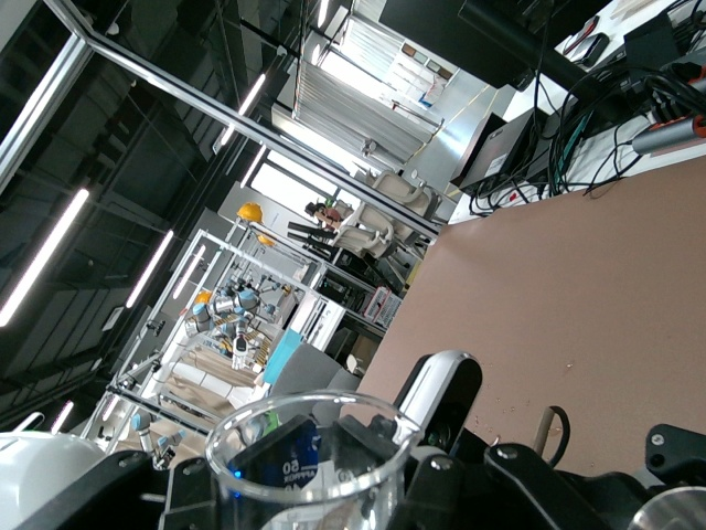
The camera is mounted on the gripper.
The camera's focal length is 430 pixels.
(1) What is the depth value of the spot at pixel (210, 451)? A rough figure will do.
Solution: 112 mm.
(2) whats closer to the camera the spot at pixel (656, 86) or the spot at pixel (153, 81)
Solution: The spot at pixel (656, 86).
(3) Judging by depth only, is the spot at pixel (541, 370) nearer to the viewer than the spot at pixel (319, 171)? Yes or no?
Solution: Yes.
